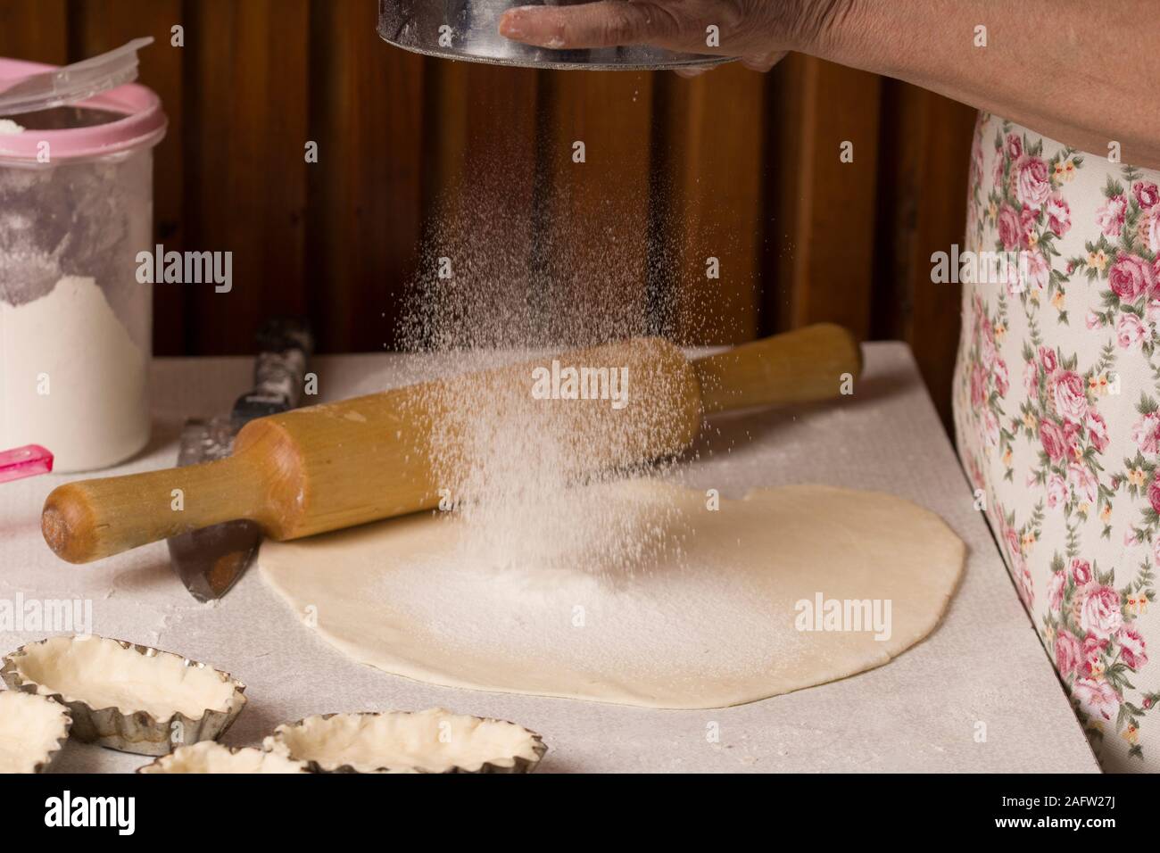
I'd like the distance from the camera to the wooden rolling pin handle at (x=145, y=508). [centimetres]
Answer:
102.0
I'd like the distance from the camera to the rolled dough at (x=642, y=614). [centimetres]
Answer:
101.6
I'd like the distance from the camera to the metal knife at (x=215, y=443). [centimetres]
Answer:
116.5
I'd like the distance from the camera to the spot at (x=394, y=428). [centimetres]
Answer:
109.3
